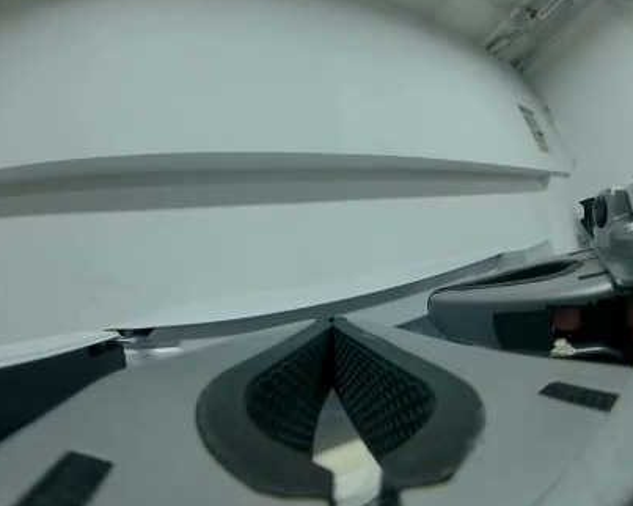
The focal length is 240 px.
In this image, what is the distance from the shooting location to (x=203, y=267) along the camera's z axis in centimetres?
78.8

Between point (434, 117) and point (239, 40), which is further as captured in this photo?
point (434, 117)

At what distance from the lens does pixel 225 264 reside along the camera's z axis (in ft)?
2.666

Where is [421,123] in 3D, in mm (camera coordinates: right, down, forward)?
(537, -640, 1006)

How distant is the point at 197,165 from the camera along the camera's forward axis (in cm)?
76.6

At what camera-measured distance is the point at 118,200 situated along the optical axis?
27.96 inches

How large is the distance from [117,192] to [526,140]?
8.764ft

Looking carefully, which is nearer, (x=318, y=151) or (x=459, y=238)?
(x=318, y=151)

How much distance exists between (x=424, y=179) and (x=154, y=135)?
123.4 cm

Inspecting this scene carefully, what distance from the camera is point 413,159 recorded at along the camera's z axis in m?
0.975

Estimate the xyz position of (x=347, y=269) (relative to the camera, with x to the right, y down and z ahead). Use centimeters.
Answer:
(12.5, 6.7, 94.6)

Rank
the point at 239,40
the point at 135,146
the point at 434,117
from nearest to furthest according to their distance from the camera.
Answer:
the point at 135,146 → the point at 239,40 → the point at 434,117

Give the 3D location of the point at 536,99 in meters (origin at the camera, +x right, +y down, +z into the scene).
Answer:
(2.572, -1.641, 1.718)

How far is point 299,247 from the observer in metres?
0.899

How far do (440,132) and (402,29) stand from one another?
0.938m

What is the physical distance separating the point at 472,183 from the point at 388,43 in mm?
1031

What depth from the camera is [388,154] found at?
0.909m

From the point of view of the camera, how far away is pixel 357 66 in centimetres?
94.2

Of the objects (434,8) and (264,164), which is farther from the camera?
(434,8)

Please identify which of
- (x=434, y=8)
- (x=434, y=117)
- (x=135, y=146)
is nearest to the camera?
(x=135, y=146)

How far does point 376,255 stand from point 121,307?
3.195ft

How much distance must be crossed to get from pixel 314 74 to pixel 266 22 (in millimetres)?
427

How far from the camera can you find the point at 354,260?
0.959m
